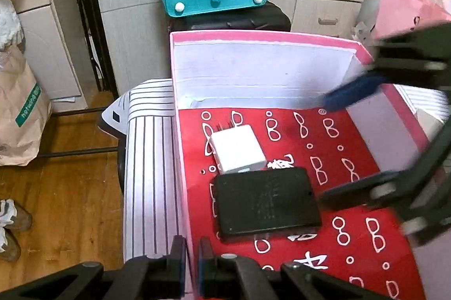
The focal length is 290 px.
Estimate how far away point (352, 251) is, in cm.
22.8
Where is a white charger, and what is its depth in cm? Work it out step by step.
Pixel: (238, 152)
Edges: (214, 157), (259, 144)
Size in pixels = sqrt((259 - 214)^2 + (157 - 144)^2) = 47 px
Actual size: about 4.6 cm
Depth = focal length * actual size / size in pixels = 290 * 4.6 / 47 = 28.4 cm
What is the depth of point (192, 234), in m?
0.25
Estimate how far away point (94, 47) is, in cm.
115.6
